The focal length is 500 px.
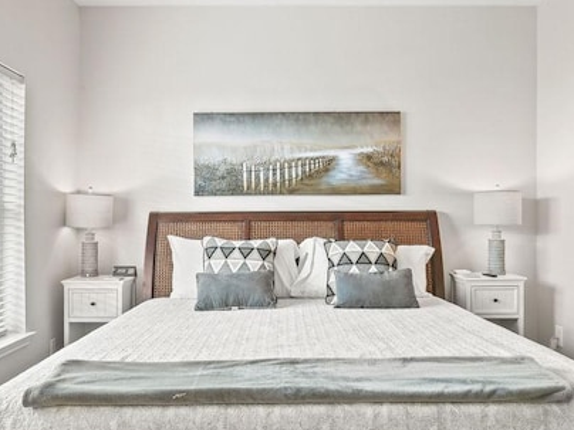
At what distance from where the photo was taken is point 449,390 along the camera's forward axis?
5.02 ft

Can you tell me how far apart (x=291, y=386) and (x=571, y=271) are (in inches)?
107

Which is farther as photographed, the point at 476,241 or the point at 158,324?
the point at 476,241

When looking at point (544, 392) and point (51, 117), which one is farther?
point (51, 117)

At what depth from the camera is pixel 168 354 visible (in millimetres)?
2031

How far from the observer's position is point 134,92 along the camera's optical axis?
12.6 feet

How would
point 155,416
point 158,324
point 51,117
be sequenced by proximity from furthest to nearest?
point 51,117
point 158,324
point 155,416

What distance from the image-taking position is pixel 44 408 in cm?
152

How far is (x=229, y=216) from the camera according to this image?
147 inches

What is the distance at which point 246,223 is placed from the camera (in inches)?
147

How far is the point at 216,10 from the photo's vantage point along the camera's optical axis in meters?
3.81

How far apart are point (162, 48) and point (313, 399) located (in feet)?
10.2

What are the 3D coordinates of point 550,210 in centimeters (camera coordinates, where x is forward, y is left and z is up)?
(369, -197, 3)

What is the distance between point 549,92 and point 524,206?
2.85 feet

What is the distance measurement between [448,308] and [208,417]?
1928 mm

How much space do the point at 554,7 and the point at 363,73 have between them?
1.45 m

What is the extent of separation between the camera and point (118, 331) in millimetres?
2453

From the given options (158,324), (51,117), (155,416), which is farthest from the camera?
(51,117)

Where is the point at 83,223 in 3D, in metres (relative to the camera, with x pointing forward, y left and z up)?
(3.52, 1.44, -0.06)

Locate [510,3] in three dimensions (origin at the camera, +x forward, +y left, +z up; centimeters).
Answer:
(378, -171, 162)

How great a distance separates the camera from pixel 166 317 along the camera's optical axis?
280cm

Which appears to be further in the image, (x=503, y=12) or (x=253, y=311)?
(x=503, y=12)

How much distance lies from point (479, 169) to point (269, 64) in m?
1.82
